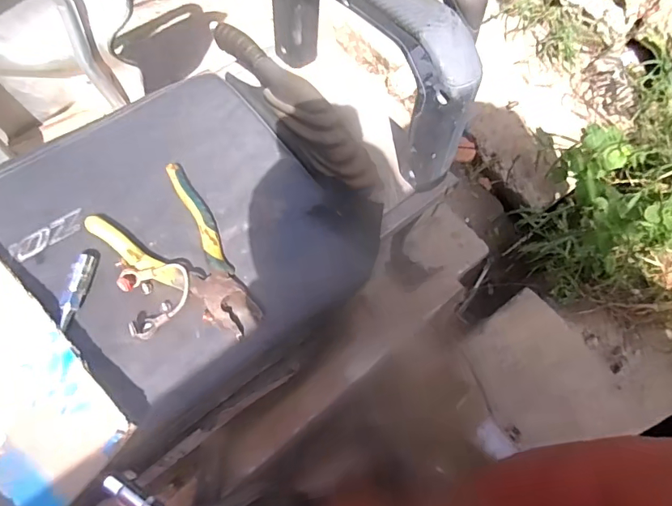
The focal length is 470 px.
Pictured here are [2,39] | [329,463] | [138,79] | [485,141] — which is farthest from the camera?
[485,141]

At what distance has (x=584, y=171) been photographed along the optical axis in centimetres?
115.3

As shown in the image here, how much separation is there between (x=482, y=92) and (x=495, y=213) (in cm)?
42.6

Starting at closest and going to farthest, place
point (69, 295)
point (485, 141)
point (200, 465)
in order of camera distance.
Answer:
point (69, 295), point (200, 465), point (485, 141)

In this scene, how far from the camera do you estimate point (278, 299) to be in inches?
17.41

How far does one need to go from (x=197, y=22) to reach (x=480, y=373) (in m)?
1.435

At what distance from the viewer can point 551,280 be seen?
1183mm

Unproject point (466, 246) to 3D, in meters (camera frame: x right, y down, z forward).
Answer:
(0.334, -0.016, 1.188)

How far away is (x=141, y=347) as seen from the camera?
42.4cm

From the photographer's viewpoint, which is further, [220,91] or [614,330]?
[614,330]

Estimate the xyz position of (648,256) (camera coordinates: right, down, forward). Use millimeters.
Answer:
(796, 9, 1172)

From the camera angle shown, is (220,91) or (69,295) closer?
(69,295)

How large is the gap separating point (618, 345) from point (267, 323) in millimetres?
1005

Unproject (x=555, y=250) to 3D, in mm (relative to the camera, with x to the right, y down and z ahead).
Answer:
(561, -8, 1181)

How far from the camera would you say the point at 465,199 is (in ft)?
4.628

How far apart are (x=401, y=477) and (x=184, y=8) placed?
1642mm

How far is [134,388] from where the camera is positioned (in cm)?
40.7

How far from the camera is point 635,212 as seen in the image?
121.2 centimetres

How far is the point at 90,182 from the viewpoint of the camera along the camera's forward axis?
1.648 feet

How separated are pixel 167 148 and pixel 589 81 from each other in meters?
1.474

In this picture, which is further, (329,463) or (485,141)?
(485,141)

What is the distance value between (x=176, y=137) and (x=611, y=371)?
1.072 meters

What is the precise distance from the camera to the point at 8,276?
43.8cm
